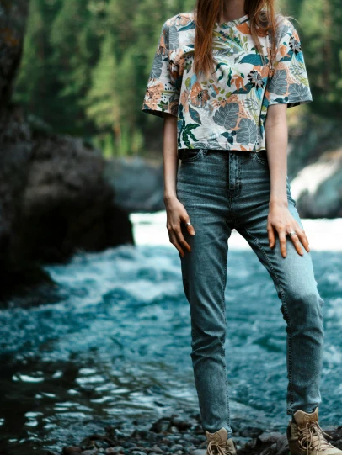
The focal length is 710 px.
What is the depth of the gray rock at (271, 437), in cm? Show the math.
Endpoints: (258, 436), (282, 436)
Physical span ≈ 13.6 cm
Span in pixels = 282 - 258 = 24 px
Depth = focal length · physical span / span in pixels = 710 · 13.6 / 24 = 402.3 cm
